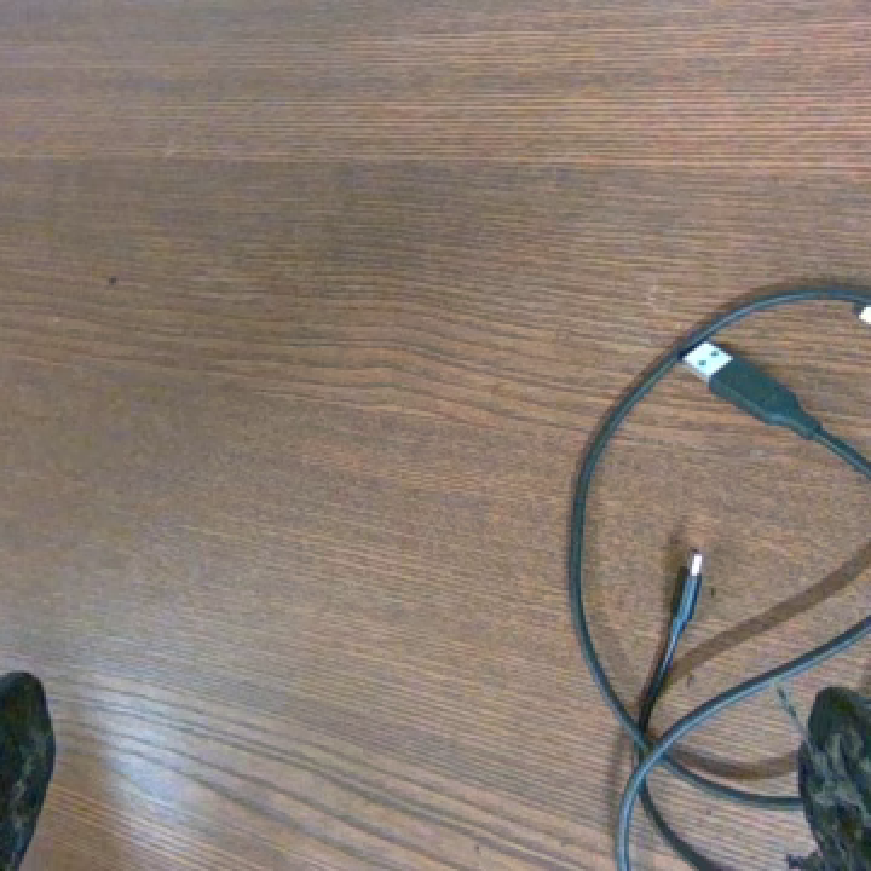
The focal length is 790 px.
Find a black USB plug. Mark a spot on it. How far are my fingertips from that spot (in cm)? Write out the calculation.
Where the fingertips would meet: at (431, 721), depth ~ 9.5 cm
Black USB plug: at (743, 385), depth ~ 26.8 cm
Ahead = object depth - fingertip depth = 26.8 - 9.5 = 17.3 cm
Right of the fingertips ~ 10.6 cm
Down from the fingertips ~ -5.1 cm
Total distance = sqrt(ahead**2 + right**2 + down**2) = sqrt(17.3**2 + 10.6**2 + (-5.1)**2) = 20.9 cm
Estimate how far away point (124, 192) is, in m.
0.38
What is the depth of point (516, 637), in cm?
28.2
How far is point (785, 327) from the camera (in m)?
0.27
